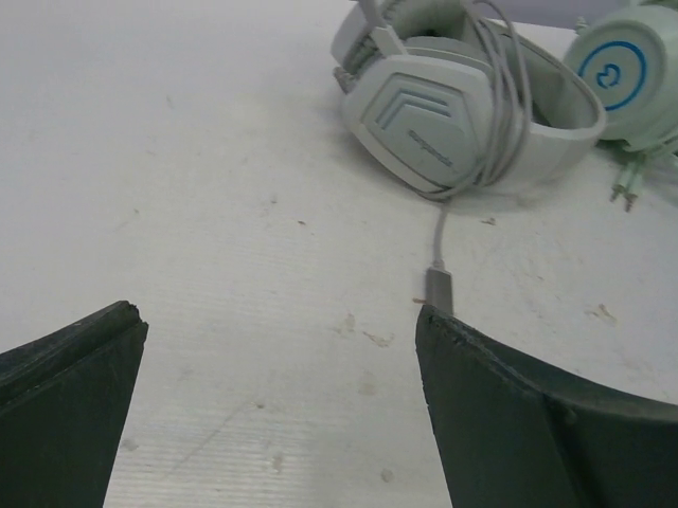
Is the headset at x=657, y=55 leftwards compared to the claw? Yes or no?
no
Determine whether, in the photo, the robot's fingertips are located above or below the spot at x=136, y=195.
below
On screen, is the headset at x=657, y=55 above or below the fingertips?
above
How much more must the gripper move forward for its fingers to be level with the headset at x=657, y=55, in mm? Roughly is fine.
243mm
